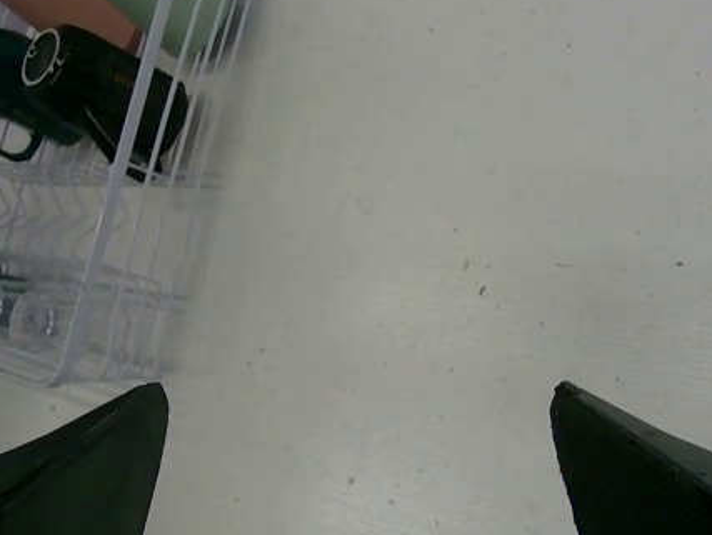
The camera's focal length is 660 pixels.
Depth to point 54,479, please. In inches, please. 3.7 in.
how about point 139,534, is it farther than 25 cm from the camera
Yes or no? No.
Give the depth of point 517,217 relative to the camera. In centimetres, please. 41.2 cm.
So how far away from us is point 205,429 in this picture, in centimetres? 50.4 cm.
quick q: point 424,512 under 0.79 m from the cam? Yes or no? Yes.
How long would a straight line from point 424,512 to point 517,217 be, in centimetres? 19.2 cm.
